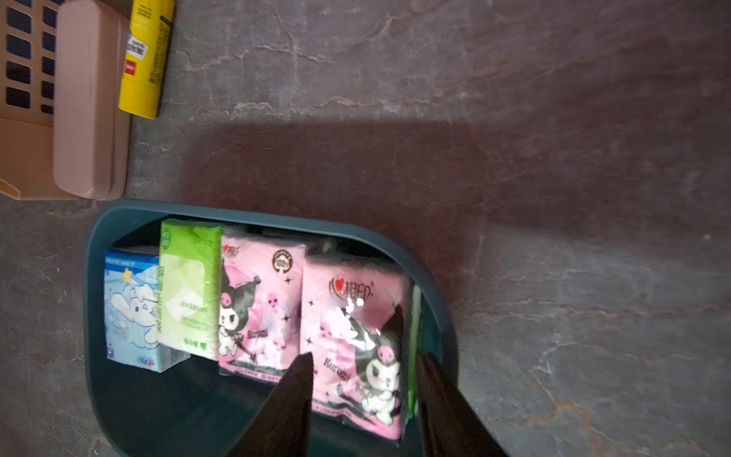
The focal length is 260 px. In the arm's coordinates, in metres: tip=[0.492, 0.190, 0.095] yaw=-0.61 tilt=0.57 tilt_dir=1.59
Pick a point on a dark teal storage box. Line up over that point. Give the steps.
Dark teal storage box: at (184, 411)
Where the gripper would land: (376, 349)
Gap right in the image ≈ -0.167 m
Gap up in the image ≈ -0.087 m
Image right, in the arm's axes = (cos(yaw), sin(yaw)) = (cos(-0.61), sin(-0.61)) = (0.820, -0.573)
Image up, in the arm's axes = (-sin(yaw), cos(yaw)) = (0.573, 0.820)
Move = gap right × image right + gap up × image up = -0.167 × (0.820, -0.573) + (-0.087) × (0.573, 0.820) = (-0.187, 0.024) m
Goal = tip + move = (0.492, 0.190) + (-0.187, 0.024) = (0.305, 0.214) m
Length of the move = √((-0.187)² + 0.024²) = 0.189 m
Lined up before moving (within 0.02 m)? 0.189 ≥ 0.02, so no
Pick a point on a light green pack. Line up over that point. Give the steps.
Light green pack: at (189, 291)
Where the gripper would land: (376, 349)
Gap right in the image ≈ -0.113 m
Gap up in the image ≈ 0.014 m
Image right, in the arm's axes = (cos(yaw), sin(yaw)) = (cos(-0.61), sin(-0.61)) = (0.820, -0.573)
Image up, in the arm's axes = (-sin(yaw), cos(yaw)) = (0.573, 0.820)
Move = gap right × image right + gap up × image up = -0.113 × (0.820, -0.573) + 0.014 × (0.573, 0.820) = (-0.085, 0.076) m
Goal = tip + move = (0.492, 0.190) + (-0.085, 0.076) = (0.407, 0.266) m
Length of the move = √((-0.085)² + 0.076²) = 0.114 m
Lined up before moving (within 0.02 m)? 0.114 ≥ 0.02, so no
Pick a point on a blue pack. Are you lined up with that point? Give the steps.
Blue pack: at (135, 348)
Where the gripper would land: (376, 349)
Gap right in the image ≈ -0.166 m
Gap up in the image ≈ -0.027 m
Image right, in the arm's axes = (cos(yaw), sin(yaw)) = (cos(-0.61), sin(-0.61)) = (0.820, -0.573)
Image up, in the arm's axes = (-sin(yaw), cos(yaw)) = (0.573, 0.820)
Move = gap right × image right + gap up × image up = -0.166 × (0.820, -0.573) + (-0.027) × (0.573, 0.820) = (-0.152, 0.073) m
Goal = tip + move = (0.492, 0.190) + (-0.152, 0.073) = (0.340, 0.263) m
Length of the move = √((-0.152)² + 0.073²) = 0.169 m
Lined up (within 0.02 m)? 0.169 ≥ 0.02, so no
